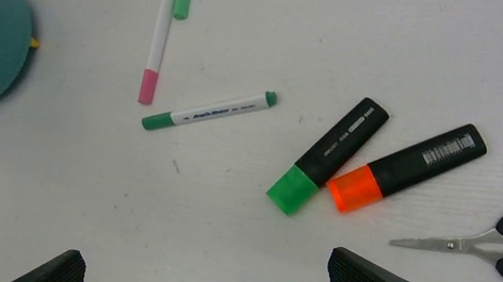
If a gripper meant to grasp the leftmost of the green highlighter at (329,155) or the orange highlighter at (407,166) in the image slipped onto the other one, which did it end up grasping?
The orange highlighter

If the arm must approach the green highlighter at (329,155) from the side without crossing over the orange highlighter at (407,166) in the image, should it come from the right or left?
Left

